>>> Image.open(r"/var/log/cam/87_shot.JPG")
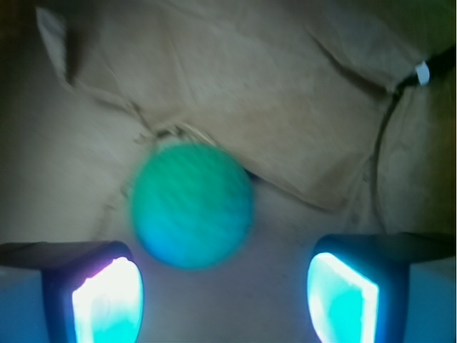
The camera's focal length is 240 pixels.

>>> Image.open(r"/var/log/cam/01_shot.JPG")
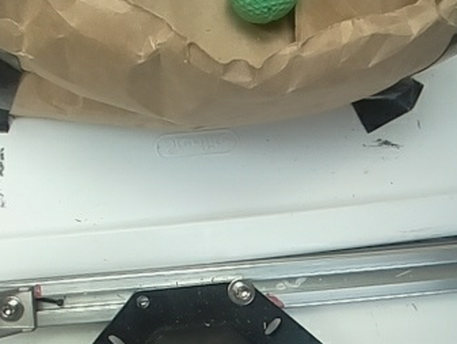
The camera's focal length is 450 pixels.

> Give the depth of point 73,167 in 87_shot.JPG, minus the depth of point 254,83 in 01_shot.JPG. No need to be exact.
-3 inches
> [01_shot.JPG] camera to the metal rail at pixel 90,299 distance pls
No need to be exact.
~11 inches
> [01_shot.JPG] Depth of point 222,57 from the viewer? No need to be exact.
~12 inches
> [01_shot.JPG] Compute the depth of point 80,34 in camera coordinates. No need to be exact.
~6 inches
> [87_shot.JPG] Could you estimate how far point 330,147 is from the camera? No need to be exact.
~4 inches
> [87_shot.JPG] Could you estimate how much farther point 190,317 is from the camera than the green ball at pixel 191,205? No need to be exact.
~1 inch
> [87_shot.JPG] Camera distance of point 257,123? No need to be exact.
~4 inches
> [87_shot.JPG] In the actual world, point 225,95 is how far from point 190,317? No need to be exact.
~4 inches
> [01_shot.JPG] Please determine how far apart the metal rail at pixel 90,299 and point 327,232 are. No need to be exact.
~6 inches
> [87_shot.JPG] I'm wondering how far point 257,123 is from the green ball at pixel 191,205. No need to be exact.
~2 inches
